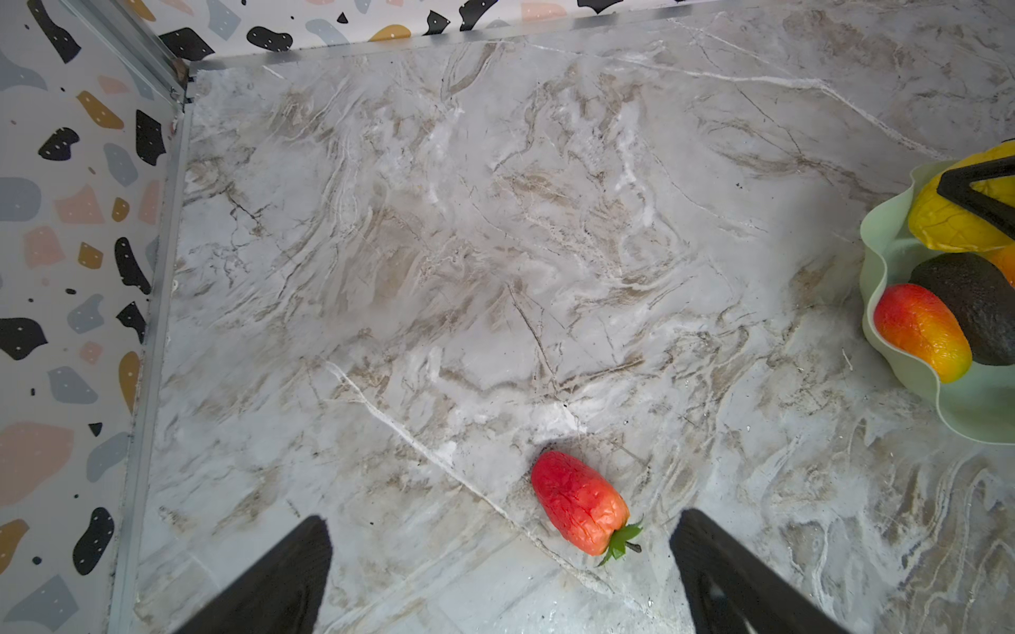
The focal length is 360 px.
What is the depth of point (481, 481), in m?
0.298
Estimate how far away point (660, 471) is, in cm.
29.6
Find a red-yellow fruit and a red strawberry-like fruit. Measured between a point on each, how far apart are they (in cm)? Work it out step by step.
Red-yellow fruit: pixel (914, 320), depth ≈ 27.9 cm
Red strawberry-like fruit: pixel (583, 505), depth ≈ 25.1 cm
Difference in the image plane ≈ 29.3 cm
Depth difference = 27.9 - 25.1 = 2.8 cm
Straight-line distance = sqrt(difference in the image plane^2 + depth difference^2) = sqrt(29.3^2 + 2.8^2) = 29.4 cm
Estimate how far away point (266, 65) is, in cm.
42.1
